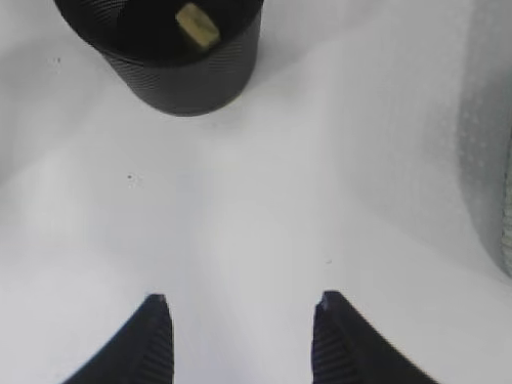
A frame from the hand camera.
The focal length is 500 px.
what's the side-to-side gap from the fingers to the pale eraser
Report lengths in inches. The TCP must translate sideways to align with the pale eraser, by 0.7 inches left.
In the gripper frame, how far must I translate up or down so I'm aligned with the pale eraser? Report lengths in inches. To line the gripper up with the pale eraser in its own frame, it must move 1.9 inches up.
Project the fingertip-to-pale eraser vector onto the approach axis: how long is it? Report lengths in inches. For the fingertips to be even with the pale eraser, the arm must advance 6.5 inches.
